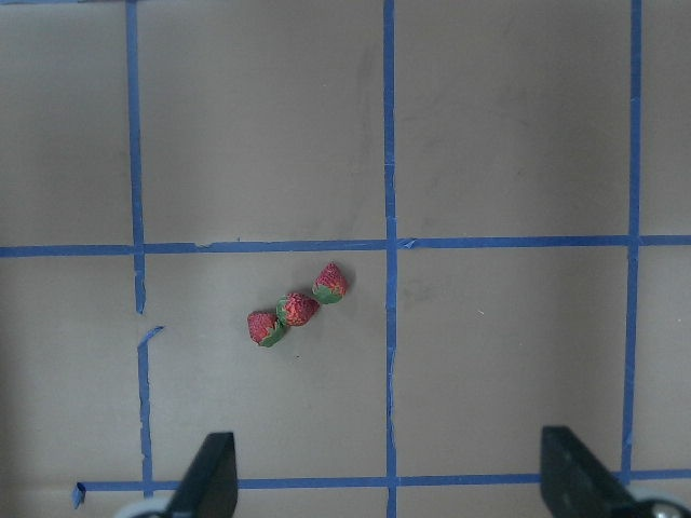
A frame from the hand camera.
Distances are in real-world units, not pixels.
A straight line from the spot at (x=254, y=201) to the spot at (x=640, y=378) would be 42 cm long.
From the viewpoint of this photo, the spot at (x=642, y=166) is 48 cm away.
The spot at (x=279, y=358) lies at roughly 49 cm from the camera.
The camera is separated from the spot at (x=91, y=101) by 47 cm.
